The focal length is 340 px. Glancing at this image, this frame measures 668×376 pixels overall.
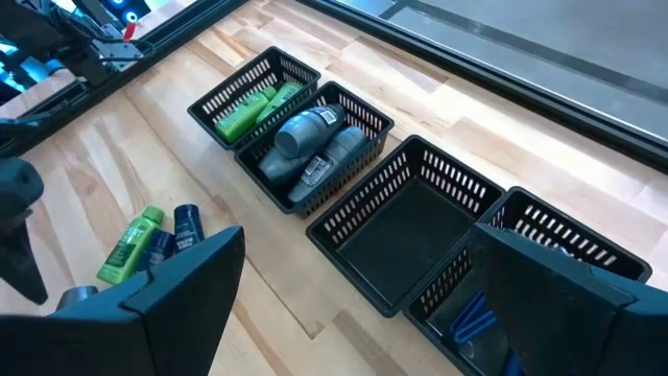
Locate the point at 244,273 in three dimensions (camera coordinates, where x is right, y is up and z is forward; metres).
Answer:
(-0.096, -0.095, 0.373)

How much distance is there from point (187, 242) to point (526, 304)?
370 mm

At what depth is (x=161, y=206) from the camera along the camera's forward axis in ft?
1.464

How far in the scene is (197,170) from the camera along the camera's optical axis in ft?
1.530

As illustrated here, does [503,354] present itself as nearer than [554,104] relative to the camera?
Yes

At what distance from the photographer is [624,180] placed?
34.2cm

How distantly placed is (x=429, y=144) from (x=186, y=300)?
0.310m

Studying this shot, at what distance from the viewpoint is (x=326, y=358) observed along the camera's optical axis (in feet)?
1.024

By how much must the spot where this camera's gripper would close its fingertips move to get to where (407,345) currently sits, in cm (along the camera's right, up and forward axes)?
(5.7, -12.4, 19.5)

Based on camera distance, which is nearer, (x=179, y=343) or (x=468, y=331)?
(x=179, y=343)

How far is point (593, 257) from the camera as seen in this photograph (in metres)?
0.281

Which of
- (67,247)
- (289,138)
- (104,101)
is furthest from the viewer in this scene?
(104,101)

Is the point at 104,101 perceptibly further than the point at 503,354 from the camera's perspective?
Yes

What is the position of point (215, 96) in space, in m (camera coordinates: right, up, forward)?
(-0.164, 0.126, 0.478)

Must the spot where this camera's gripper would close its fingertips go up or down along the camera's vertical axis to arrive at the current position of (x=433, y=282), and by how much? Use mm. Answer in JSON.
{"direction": "down", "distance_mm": 60}

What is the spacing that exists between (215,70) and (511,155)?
47.5 cm

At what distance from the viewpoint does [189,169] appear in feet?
1.541

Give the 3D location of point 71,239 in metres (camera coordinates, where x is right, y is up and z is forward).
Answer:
(-0.346, -0.071, 0.448)

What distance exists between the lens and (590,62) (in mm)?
1258

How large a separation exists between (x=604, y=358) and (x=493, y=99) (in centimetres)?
42.1

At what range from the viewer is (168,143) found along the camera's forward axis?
0.507m

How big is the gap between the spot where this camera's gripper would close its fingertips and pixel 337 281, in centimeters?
25.1

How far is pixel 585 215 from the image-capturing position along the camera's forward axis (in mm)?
332

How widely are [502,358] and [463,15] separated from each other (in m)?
1.664

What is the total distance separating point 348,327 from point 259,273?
0.369 ft

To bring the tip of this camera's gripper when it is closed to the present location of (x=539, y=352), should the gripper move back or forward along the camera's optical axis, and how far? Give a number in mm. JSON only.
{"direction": "back", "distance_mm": 31}

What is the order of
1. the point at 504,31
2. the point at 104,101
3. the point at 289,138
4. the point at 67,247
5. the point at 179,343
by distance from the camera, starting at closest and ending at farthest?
the point at 179,343
the point at 289,138
the point at 67,247
the point at 104,101
the point at 504,31
